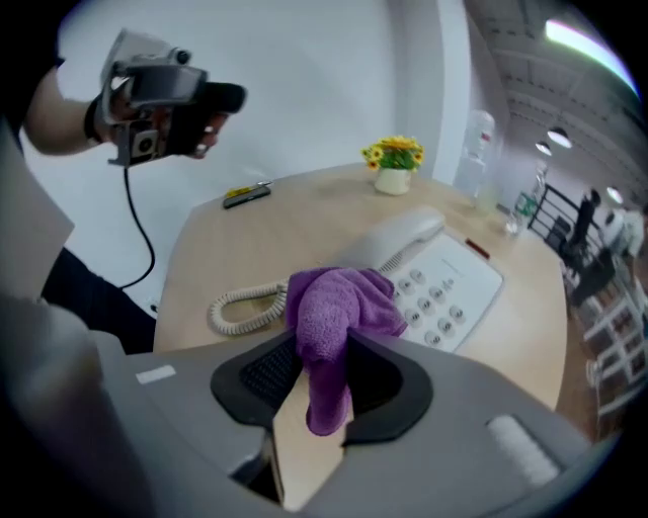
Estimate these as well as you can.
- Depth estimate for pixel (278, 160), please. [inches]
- ~23.8 inches
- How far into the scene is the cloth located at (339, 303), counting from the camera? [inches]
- ~4.2 inches
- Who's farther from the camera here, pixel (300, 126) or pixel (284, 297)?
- pixel (300, 126)
